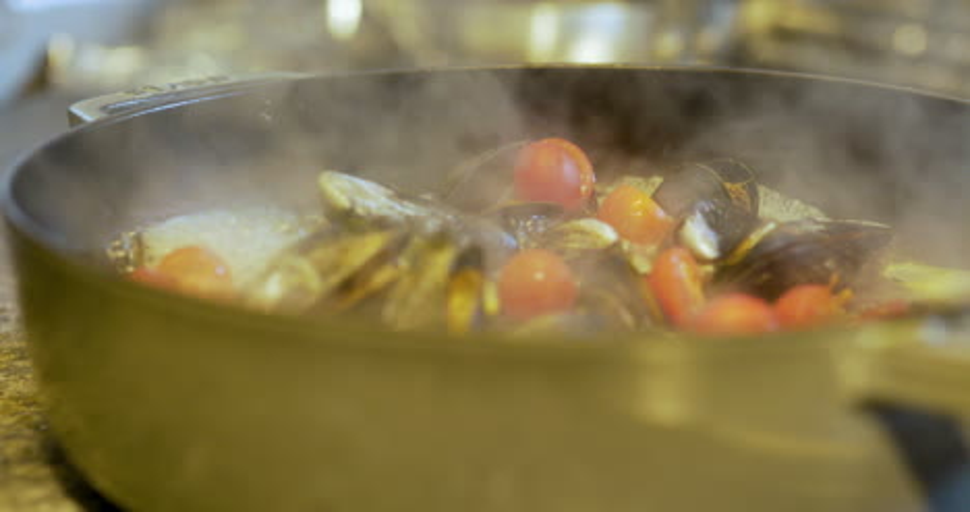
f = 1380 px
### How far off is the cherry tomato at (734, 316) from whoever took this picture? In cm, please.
37 cm

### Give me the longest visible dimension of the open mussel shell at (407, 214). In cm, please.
7 cm

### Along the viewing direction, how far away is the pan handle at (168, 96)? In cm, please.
46 cm

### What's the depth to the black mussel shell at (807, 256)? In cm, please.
42 cm

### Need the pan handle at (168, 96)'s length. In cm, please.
8 cm

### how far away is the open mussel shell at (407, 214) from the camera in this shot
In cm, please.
44 cm

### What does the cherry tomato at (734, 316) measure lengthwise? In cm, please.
2 cm

